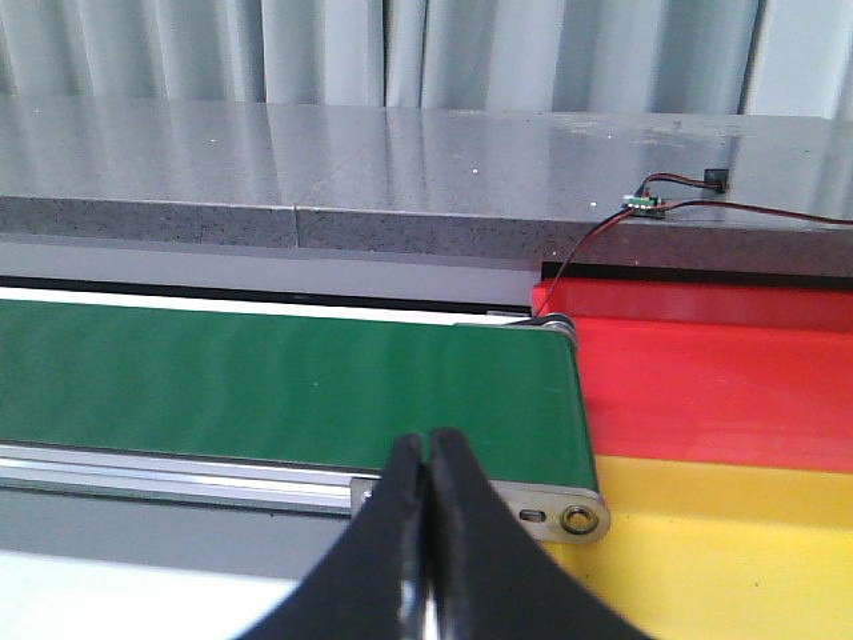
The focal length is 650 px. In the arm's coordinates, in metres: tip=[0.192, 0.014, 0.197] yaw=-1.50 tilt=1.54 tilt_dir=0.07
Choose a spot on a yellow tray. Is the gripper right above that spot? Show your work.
Yellow tray: pixel (719, 547)
Spot straight below the gripper: below the image
Gap right in the image ≈ 0.147 m
Gap up in the image ≈ 0.178 m
Image right, in the arm's axes = (cos(yaw), sin(yaw)) = (cos(-1.50), sin(-1.50)) = (0.071, -0.997)
Image up, in the arm's axes = (-sin(yaw), cos(yaw)) = (0.997, 0.071)
Move = gap right * image right + gap up * image up = 0.147 * (0.071, -0.997) + 0.178 * (0.997, 0.071) = (0.188, -0.134) m
Goal = tip + move = (0.192, 0.014) + (0.188, -0.134) = (0.380, -0.120) m
Length of the move = sqrt(0.188^2 + (-0.134)^2) = 0.231 m
Lined up (within 0.02 m)? 0.231 >= 0.02, so no
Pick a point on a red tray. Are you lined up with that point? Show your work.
Red tray: pixel (719, 379)
Spot straight below the gripper: below the image
Gap right in the image ≈ 0.213 m
Gap up in the image ≈ 0.345 m
Image right, in the arm's axes = (cos(yaw), sin(yaw)) = (cos(-1.50), sin(-1.50)) = (0.071, -0.997)
Image up, in the arm's axes = (-sin(yaw), cos(yaw)) = (0.997, 0.071)
Move = gap right * image right + gap up * image up = 0.213 * (0.071, -0.997) + 0.345 * (0.997, 0.071) = (0.359, -0.188) m
Goal = tip + move = (0.192, 0.014) + (0.359, -0.188) = (0.551, -0.174) m
Length of the move = sqrt(0.359^2 + (-0.188)^2) = 0.405 m
Lined up (within 0.02 m)? 0.405 >= 0.02, so no
